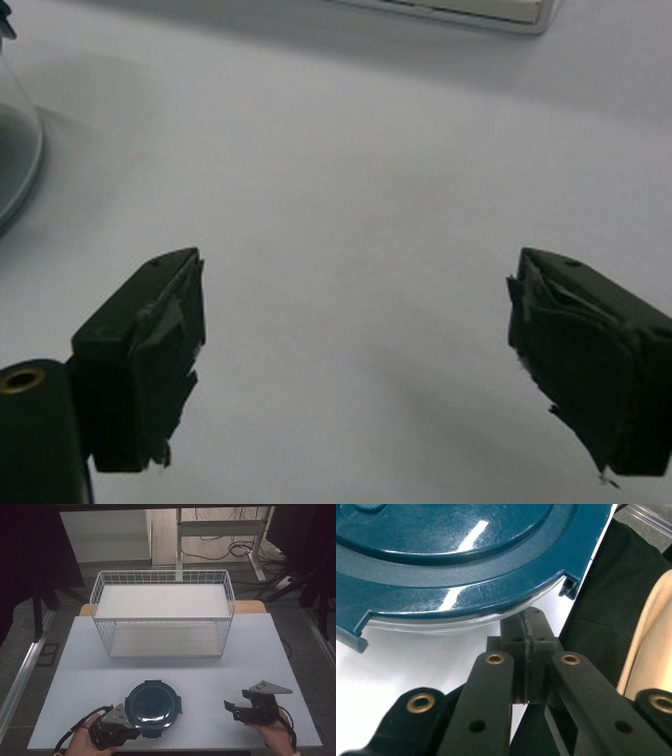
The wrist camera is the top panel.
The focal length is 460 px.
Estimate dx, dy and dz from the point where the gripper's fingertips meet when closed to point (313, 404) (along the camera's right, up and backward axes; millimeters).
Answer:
(-12, -43, -36)

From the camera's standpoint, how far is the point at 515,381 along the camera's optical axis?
144 millimetres

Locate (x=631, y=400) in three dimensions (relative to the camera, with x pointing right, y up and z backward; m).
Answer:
(0.043, -0.022, -0.068)

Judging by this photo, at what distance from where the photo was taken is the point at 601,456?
2.95 inches

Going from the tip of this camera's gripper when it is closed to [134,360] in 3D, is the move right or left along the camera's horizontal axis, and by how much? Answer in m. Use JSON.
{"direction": "left", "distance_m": 0.033}

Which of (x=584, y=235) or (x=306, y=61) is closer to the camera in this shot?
(x=584, y=235)

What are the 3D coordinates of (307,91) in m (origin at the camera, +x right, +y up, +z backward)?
(-0.014, 0.080, -0.226)

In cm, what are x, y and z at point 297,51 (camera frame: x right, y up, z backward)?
(-2.1, 10.7, -24.3)

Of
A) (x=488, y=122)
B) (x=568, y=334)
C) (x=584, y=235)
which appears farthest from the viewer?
(x=488, y=122)

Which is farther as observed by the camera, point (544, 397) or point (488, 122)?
point (488, 122)

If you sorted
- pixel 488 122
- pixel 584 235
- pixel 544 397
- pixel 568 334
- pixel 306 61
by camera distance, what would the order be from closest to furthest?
1. pixel 568 334
2. pixel 544 397
3. pixel 584 235
4. pixel 488 122
5. pixel 306 61

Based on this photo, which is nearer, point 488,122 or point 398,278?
point 398,278

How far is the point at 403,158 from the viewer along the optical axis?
195 millimetres

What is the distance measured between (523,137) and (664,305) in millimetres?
82

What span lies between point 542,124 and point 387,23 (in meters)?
0.10

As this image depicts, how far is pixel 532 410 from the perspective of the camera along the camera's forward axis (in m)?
0.14

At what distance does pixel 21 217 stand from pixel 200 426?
0.462 ft

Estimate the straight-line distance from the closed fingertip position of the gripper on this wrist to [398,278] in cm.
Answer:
5.8

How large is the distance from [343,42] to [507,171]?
0.12 metres

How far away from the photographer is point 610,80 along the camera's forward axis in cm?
20.0

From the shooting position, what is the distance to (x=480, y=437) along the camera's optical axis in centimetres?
13.7

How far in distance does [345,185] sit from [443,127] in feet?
0.17

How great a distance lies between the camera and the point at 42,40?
28.7cm

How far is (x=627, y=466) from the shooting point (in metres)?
0.07

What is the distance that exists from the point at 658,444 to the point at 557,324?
22 millimetres

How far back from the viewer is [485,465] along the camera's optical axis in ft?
0.44

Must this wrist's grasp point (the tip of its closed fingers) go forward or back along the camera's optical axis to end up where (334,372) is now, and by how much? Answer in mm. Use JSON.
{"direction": "forward", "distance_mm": 41}
